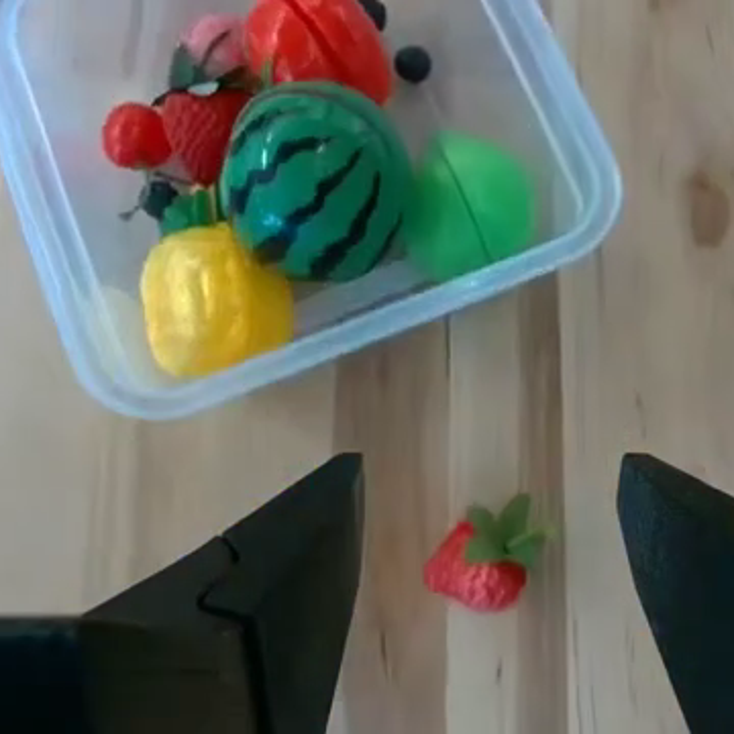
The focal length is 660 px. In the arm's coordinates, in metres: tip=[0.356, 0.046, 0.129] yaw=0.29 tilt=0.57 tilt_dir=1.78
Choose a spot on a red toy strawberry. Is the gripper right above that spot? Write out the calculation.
Red toy strawberry: at (474, 571)
Where the gripper would land: (453, 505)
Gap right in the image ≈ 0.007 m
Gap up in the image ≈ -0.023 m
Image right, in the arm's axes = (cos(yaw), sin(yaw)) = (cos(0.29), sin(0.29)) = (0.958, 0.286)
Image up, in the arm's axes = (-sin(yaw), cos(yaw)) = (-0.286, 0.958)
Move = gap right · image right + gap up · image up = 0.007 · (0.958, 0.286) + (-0.023) · (-0.286, 0.958) = (0.013, -0.020) m
New position = tip + move = (0.356, 0.046) + (0.013, -0.020) = (0.369, 0.026) m
Distance to move = √(0.013² + (-0.020)²) = 0.024 m
Lined up (within 0.02 m)? 0.024 ≥ 0.02, so no
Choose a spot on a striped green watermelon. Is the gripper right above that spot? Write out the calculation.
Striped green watermelon: at (315, 190)
Where the gripper would land: (453, 505)
Gap right in the image ≈ -0.046 m
Gap up in the image ≈ 0.094 m
Image right, in the arm's axes = (cos(yaw), sin(yaw)) = (cos(0.29), sin(0.29)) = (0.958, 0.286)
Image up, in the arm's axes = (-sin(yaw), cos(yaw)) = (-0.286, 0.958)
Move = gap right · image right + gap up · image up = -0.046 · (0.958, 0.286) + 0.094 · (-0.286, 0.958) = (-0.071, 0.077) m
New position = tip + move = (0.356, 0.046) + (-0.071, 0.077) = (0.285, 0.123) m
Distance to move = √((-0.071)² + 0.077²) = 0.105 m
Lined up (within 0.02 m)? 0.105 ≥ 0.02, so no
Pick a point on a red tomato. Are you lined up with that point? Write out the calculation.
Red tomato: at (310, 37)
Where the gripper would land: (453, 505)
Gap right in the image ≈ -0.052 m
Gap up in the image ≈ 0.157 m
Image right, in the arm's axes = (cos(yaw), sin(yaw)) = (cos(0.29), sin(0.29)) = (0.958, 0.286)
Image up, in the arm's axes = (-sin(yaw), cos(yaw)) = (-0.286, 0.958)
Move = gap right · image right + gap up · image up = -0.052 · (0.958, 0.286) + 0.157 · (-0.286, 0.958) = (-0.095, 0.136) m
New position = tip + move = (0.356, 0.046) + (-0.095, 0.136) = (0.261, 0.182) m
Distance to move = √((-0.095)² + 0.136²) = 0.166 m
Lined up (within 0.02 m)? 0.166 ≥ 0.02, so no
